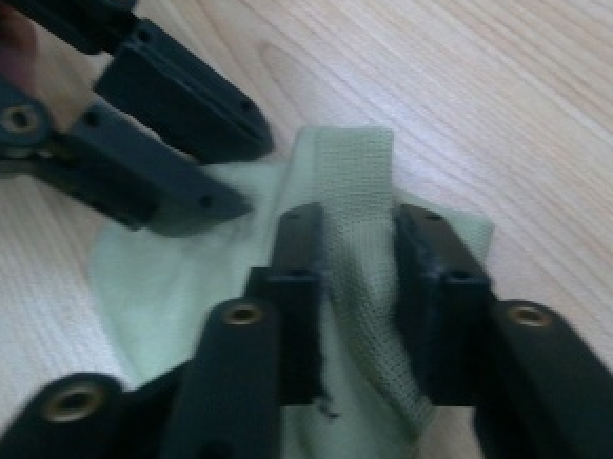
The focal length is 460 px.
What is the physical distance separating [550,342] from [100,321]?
96 mm

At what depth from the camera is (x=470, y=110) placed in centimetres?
13.1

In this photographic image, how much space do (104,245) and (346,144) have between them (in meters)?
0.071

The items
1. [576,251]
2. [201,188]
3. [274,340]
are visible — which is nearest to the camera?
[274,340]

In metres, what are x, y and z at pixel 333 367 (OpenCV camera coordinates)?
(0.005, 0.026, 0.086)

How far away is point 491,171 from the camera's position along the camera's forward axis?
0.405 ft

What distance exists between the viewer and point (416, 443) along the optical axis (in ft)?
0.273

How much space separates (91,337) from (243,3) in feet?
0.373

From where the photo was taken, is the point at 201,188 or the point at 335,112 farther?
the point at 335,112

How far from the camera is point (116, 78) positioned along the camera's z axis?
0.106m

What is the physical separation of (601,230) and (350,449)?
0.279 ft

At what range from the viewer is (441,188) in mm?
122

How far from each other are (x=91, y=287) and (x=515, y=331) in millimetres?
98

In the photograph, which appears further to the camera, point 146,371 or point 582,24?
point 582,24

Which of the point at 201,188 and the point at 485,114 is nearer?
the point at 201,188

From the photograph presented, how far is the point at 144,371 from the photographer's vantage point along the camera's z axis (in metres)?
0.092

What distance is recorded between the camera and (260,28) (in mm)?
147

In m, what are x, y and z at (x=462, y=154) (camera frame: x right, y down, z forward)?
(0.043, -0.021, 0.126)

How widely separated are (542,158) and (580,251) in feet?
0.090

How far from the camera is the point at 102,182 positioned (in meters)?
0.098

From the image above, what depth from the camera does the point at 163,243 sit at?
10.1 centimetres

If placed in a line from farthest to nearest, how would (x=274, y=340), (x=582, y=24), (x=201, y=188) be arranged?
(x=582, y=24) → (x=201, y=188) → (x=274, y=340)

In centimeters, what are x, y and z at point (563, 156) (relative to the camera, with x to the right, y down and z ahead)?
(7.1, -2.0, 12.4)
